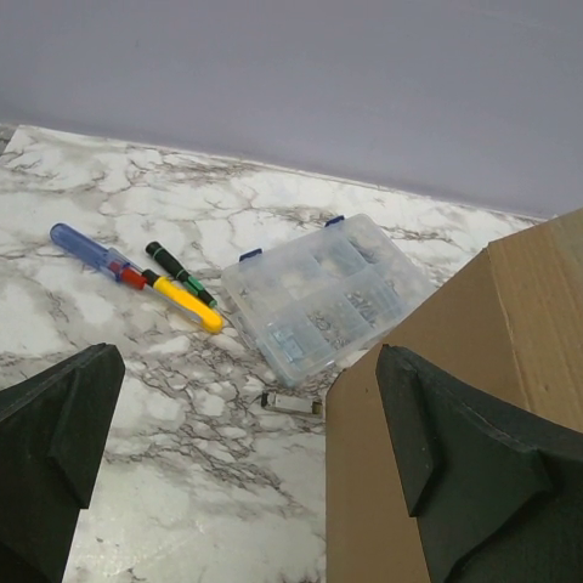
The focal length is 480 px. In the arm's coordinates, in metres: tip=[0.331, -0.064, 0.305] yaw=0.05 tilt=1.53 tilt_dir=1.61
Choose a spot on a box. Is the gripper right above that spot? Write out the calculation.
Box: pixel (542, 322)
Spot straight below the gripper: (191, 539)
Error right in the picture: about 0.150 m
Error up in the picture: about 0.056 m
Picture right, in the arm's axes = (cos(yaw), sin(yaw)) = (cos(0.05), sin(0.05)) = (0.999, 0.050)
Picture up, in the arm's axes = (-sin(yaw), cos(yaw)) = (-0.050, 0.999)
Move = error right * picture right + error up * picture up = 0.150 * (0.999, 0.050) + 0.056 * (-0.050, 0.999) = (0.147, 0.063) m
Target = tip + move = (0.331, -0.064) + (0.147, 0.063) = (0.478, -0.001) m
Length of the move = sqrt(0.147^2 + 0.063^2) = 0.160 m
Lined up (within 0.02 m)? 0.160 >= 0.02, so no
